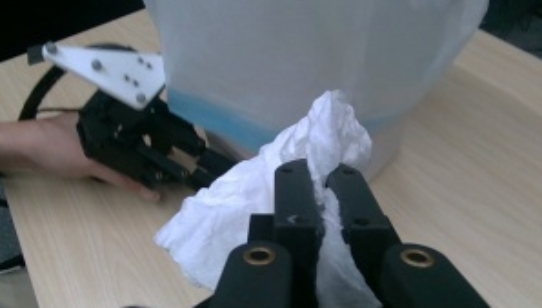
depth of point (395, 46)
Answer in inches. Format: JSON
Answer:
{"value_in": 8.6}
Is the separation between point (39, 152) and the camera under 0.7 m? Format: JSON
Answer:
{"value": true}
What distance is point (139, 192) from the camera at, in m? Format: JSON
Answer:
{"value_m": 0.349}
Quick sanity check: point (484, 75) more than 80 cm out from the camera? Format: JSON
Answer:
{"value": false}
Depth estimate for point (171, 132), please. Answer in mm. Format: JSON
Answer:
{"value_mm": 347}
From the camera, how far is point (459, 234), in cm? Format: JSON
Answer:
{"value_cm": 33.8}
